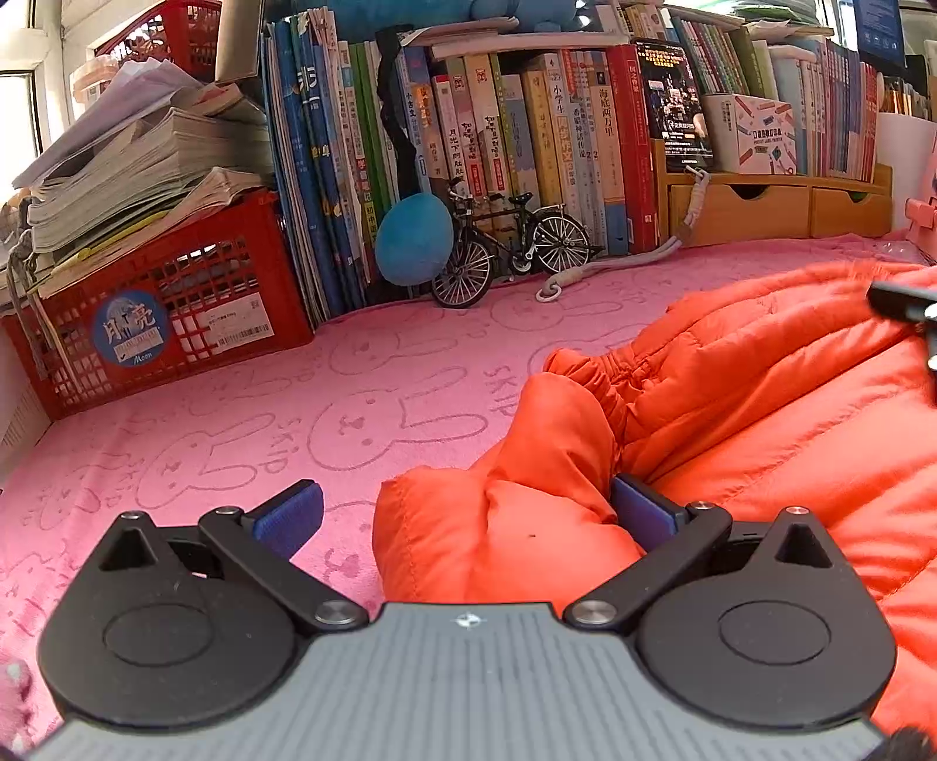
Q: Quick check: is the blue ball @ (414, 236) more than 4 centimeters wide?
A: Yep.
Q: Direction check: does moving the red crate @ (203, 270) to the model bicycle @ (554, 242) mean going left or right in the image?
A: right
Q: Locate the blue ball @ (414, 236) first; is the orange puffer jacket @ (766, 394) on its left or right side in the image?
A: right
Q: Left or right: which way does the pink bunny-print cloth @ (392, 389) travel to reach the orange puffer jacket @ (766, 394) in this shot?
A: right
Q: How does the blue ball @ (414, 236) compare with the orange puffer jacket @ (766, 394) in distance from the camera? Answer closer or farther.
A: farther
